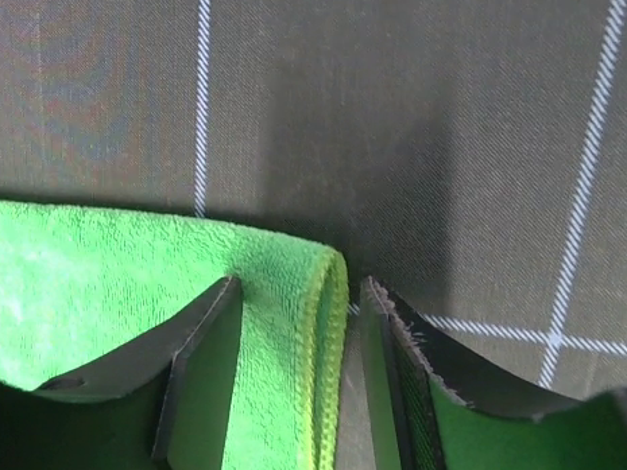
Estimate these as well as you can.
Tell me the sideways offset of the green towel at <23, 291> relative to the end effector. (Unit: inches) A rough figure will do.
Maybe 4 inches left.

